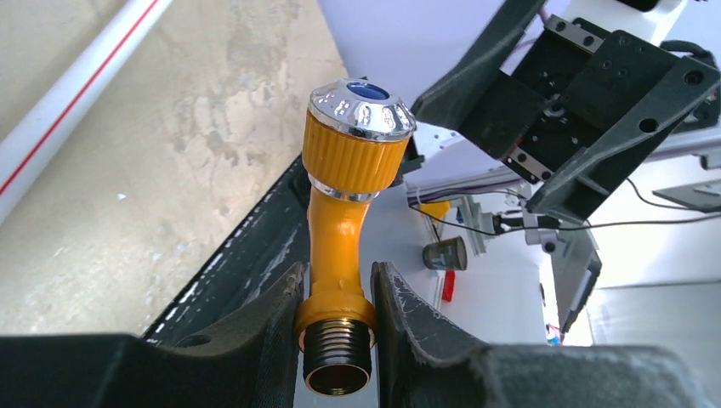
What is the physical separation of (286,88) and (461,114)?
353 mm

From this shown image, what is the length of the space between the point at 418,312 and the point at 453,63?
0.712 meters

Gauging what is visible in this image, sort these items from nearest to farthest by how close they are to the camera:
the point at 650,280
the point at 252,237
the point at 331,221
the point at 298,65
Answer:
the point at 331,221 → the point at 252,237 → the point at 298,65 → the point at 650,280

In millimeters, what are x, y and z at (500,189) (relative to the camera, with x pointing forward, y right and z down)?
(812, 299, -39)

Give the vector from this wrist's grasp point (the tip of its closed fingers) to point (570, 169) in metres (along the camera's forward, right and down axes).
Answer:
(0.027, 0.106, -0.043)

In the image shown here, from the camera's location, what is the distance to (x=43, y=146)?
235 millimetres

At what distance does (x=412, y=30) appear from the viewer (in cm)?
69.7

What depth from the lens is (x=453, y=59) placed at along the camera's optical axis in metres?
0.708

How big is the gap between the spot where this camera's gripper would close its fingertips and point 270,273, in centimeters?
30.3

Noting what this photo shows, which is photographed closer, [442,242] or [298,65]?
[298,65]

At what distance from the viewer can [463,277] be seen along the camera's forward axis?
3.338 metres

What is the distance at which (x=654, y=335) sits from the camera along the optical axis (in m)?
2.452

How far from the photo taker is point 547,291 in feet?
9.712

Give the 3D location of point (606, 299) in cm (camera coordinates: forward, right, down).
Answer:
(281.0, 186.9, 71.5)

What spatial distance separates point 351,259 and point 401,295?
29 millimetres

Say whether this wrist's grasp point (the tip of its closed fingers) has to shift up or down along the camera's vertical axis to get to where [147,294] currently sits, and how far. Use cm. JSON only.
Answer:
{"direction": "down", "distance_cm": 4.8}

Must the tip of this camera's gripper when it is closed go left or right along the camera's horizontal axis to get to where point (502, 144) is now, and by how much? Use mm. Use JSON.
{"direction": "right", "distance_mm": 100}

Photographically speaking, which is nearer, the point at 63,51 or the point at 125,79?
the point at 63,51

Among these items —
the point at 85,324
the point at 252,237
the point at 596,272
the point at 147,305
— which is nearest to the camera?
the point at 85,324

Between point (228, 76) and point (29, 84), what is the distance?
0.658 feet

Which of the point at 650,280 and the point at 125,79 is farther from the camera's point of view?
the point at 650,280

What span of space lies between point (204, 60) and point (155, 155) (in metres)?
0.135

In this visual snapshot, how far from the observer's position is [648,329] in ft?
8.193

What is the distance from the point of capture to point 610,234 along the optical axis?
2517 millimetres

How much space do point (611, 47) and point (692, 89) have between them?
49 mm

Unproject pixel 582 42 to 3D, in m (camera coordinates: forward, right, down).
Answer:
(0.224, 0.134, -0.102)

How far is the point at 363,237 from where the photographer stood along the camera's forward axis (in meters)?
0.654
